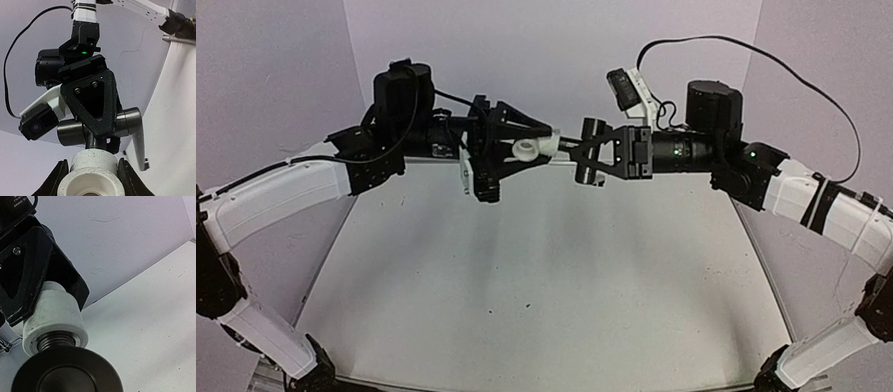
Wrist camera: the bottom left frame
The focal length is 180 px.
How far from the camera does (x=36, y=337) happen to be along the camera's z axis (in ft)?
0.293

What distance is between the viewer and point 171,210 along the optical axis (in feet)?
2.338

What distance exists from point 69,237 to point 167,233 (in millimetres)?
431

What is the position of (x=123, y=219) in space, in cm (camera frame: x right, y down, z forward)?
(10.8, -28.6, 67.9)

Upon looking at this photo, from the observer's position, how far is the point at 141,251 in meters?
0.765

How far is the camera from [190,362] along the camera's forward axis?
0.416 m

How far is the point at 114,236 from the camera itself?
27.57 inches

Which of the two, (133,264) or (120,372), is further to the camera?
(133,264)

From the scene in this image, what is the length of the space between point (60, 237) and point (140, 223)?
324 millimetres

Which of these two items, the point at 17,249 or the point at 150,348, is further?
the point at 150,348

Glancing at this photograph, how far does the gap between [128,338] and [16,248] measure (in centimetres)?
50.3

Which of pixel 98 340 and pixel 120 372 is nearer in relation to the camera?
pixel 120 372

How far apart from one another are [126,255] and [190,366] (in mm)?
496

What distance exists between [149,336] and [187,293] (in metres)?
0.199

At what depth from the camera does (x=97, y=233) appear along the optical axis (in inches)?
26.66

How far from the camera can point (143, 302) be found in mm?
655

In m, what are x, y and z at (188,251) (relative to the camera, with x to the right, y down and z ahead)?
(0.401, -0.180, 0.731)

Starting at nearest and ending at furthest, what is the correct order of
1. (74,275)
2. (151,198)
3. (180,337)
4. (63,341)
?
(63,341), (74,275), (180,337), (151,198)

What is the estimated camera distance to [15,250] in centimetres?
13.2

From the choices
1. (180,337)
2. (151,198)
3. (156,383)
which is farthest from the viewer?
(151,198)

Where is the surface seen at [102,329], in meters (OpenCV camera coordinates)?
(0.016, 0.126, 0.660)

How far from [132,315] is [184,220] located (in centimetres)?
50.7

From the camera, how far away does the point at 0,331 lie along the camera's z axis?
0.780 meters
